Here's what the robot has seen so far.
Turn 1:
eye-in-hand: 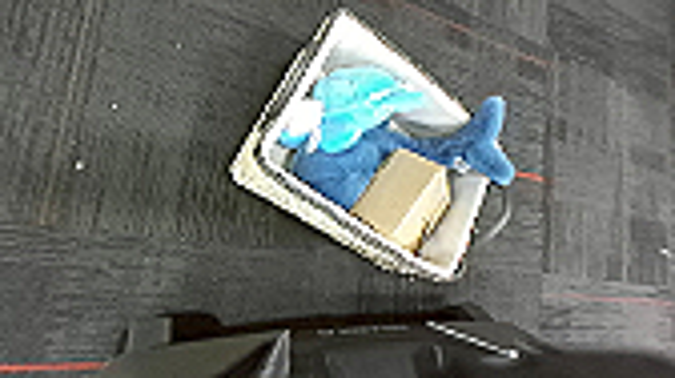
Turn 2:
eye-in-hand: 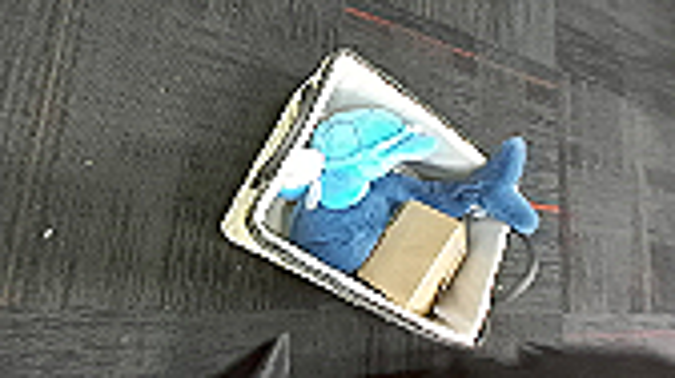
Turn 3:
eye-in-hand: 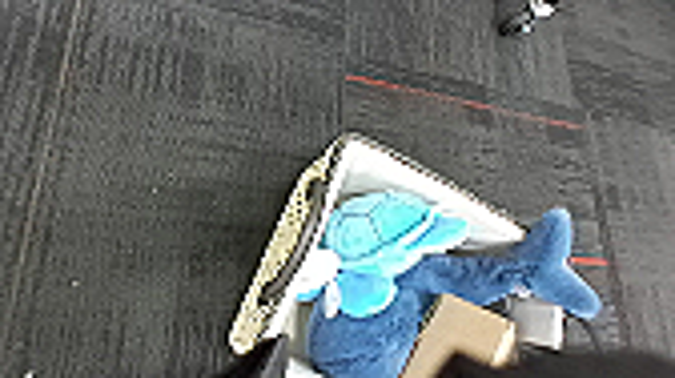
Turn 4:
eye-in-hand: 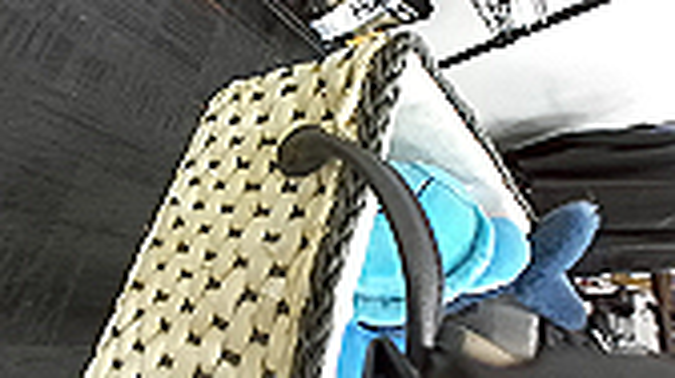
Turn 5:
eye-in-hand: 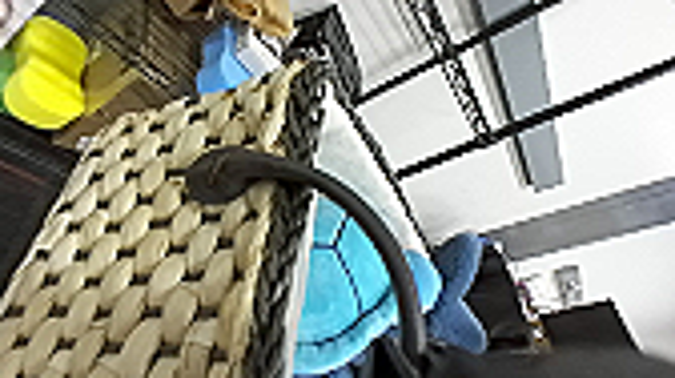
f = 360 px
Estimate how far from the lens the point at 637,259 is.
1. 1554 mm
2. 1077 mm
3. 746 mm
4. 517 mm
1.
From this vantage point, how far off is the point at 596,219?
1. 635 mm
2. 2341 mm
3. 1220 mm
3.
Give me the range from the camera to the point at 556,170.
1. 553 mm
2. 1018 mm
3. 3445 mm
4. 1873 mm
2.
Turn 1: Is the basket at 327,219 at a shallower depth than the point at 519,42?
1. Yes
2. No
1.
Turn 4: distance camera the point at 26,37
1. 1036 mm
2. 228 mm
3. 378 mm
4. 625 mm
4.
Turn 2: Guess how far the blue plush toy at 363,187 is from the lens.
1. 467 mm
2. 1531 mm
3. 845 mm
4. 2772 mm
1.
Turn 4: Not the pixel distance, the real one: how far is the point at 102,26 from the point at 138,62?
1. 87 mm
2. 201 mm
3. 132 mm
1.
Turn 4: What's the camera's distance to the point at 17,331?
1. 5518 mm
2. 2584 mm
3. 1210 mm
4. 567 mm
4.
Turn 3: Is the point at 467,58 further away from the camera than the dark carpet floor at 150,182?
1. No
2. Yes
2.
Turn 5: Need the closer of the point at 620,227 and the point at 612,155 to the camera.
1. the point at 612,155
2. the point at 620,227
1.
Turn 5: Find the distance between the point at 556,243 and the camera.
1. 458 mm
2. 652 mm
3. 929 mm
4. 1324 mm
4.
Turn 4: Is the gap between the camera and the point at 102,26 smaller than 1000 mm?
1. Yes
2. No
1.
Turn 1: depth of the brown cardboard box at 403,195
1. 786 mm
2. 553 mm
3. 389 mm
2.
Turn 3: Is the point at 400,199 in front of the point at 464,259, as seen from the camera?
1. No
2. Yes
2.
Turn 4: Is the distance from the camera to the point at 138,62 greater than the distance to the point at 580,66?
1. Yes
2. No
2.
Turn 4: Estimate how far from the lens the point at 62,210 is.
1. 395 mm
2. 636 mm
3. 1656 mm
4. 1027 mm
2.
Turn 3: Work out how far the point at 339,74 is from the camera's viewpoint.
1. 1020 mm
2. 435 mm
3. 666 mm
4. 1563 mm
3.
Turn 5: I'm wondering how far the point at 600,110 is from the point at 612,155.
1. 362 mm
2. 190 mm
2.
